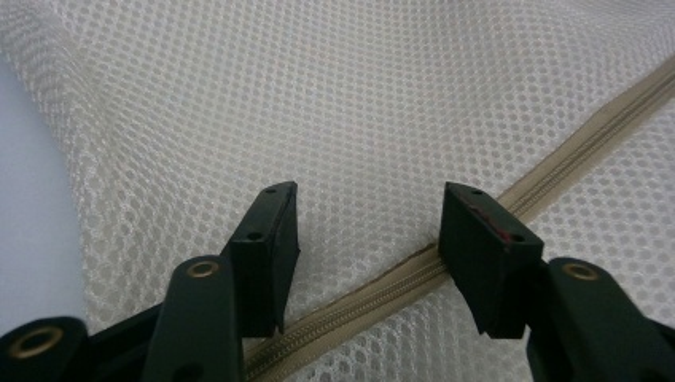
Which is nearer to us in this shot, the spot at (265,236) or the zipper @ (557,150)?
spot at (265,236)
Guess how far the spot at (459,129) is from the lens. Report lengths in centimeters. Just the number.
14.8
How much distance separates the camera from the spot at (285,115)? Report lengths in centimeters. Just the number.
15.6
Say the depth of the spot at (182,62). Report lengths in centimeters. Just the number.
15.3
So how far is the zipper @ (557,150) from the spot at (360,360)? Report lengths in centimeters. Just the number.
11.0
